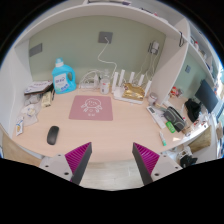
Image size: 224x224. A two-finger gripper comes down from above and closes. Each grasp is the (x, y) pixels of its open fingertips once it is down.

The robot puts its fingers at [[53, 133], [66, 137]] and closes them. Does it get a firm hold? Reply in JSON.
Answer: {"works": false, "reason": "finger_hits_object"}

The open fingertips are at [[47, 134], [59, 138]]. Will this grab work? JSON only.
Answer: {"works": true}

